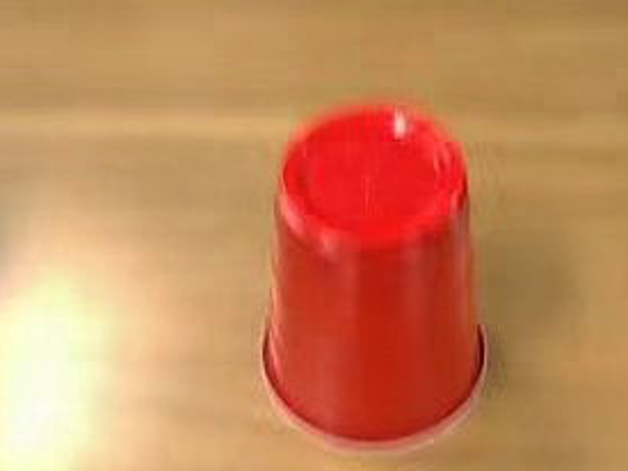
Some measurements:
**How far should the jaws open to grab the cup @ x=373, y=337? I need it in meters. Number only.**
0.071

